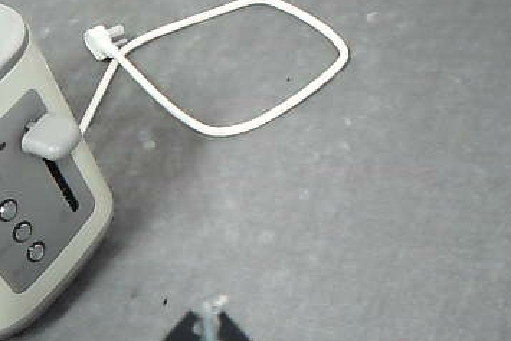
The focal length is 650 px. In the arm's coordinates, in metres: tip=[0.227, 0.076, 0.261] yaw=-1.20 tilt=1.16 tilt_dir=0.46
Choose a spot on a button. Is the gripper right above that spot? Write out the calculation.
Button: at (49, 137)
Spot straight below the gripper: below the image
Error right in the image ≈ -0.120 m
Error up in the image ≈ 0.211 m
Image right, in the arm's axes = (cos(yaw), sin(yaw)) = (cos(-1.20), sin(-1.20)) = (0.362, -0.932)
Image up, in the arm's axes = (-sin(yaw), cos(yaw)) = (0.932, 0.362)
Move = error right * image right + error up * image up = -0.120 * (0.362, -0.932) + 0.211 * (0.932, 0.362) = (0.153, 0.188) m
New position = tip + move = (0.227, 0.076) + (0.153, 0.188) = (0.380, 0.264) m
Distance to move = sqrt(0.153^2 + 0.188^2) = 0.242 m
Lined up (within 0.02 m)? 0.242 >= 0.02, so no
